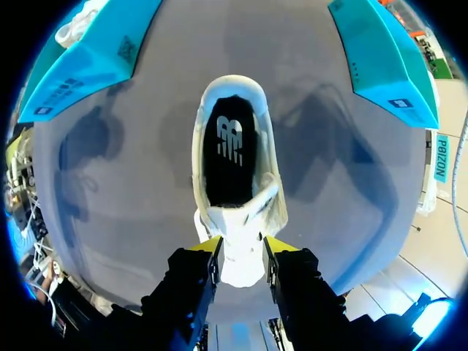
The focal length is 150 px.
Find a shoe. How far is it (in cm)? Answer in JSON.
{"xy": [236, 167], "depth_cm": 18.1}
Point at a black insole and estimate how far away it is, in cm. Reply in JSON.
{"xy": [229, 142], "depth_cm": 17.1}
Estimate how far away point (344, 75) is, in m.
0.205
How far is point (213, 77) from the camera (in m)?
0.185
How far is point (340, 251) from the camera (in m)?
0.302
